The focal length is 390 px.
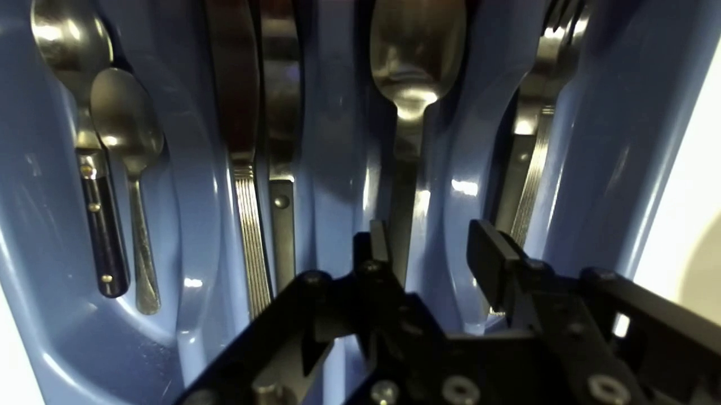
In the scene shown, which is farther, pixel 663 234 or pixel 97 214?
pixel 663 234

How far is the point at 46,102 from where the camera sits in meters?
0.176

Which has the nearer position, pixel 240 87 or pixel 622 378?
pixel 622 378

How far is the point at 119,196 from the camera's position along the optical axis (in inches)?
7.80

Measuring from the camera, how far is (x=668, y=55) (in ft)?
0.488

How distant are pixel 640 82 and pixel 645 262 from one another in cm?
12.7

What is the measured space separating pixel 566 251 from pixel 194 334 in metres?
0.195

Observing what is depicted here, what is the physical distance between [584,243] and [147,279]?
0.233 meters

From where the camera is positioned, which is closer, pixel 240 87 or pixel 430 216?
pixel 240 87

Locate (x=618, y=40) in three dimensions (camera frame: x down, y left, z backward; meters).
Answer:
(-0.068, -0.111, -0.162)

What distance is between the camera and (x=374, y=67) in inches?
6.72

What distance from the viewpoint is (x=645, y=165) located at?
0.167m

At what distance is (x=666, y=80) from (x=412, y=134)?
0.333 feet

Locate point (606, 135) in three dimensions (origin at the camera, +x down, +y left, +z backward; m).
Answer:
(-0.030, -0.115, -0.176)

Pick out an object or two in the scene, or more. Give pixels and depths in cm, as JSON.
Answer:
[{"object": "small silver spoon", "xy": [127, 116], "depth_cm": 17.5}, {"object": "large silver spoon", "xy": [417, 56], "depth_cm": 16.7}, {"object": "black-handled spoon", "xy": [72, 45], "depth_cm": 16.4}]

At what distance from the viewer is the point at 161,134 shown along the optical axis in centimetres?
18.2

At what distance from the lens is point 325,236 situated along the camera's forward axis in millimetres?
203

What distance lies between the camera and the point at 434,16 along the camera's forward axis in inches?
6.28
